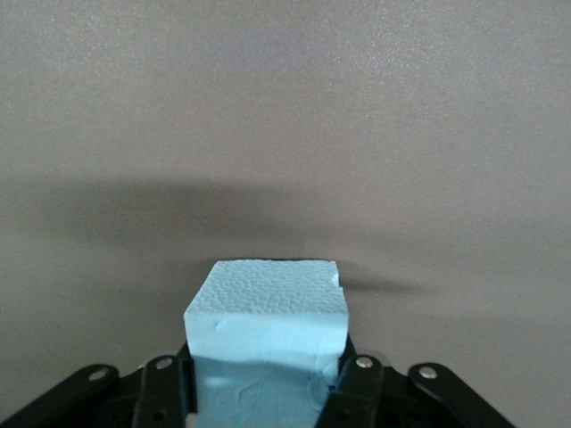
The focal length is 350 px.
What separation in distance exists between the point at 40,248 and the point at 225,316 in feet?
0.435

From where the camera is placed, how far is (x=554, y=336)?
0.633ft

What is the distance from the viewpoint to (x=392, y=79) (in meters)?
0.165

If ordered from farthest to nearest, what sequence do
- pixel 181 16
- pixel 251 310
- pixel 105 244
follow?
1. pixel 105 244
2. pixel 181 16
3. pixel 251 310

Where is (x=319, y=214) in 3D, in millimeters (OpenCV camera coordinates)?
(17, 0, 179)

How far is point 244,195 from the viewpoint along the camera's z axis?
0.178 meters

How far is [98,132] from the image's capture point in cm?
17.2

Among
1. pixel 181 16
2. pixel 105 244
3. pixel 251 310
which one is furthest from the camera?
pixel 105 244

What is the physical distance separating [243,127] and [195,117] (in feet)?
0.078

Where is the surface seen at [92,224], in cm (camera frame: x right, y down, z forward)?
(-10.4, 0.5, 18.2)

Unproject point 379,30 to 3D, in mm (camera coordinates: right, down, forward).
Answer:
(43, -86, 160)

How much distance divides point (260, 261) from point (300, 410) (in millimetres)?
72

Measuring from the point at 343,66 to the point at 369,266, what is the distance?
0.102 m

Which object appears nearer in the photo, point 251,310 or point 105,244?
point 251,310

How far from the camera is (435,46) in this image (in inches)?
6.34

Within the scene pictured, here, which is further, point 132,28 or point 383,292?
point 383,292

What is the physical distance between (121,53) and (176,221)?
8.5 cm

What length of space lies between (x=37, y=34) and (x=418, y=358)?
0.259 meters

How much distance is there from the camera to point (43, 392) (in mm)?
206

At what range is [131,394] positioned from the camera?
0.354 ft

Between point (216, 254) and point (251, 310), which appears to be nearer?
point (251, 310)

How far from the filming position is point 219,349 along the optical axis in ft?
0.395

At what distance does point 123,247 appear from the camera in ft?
0.606
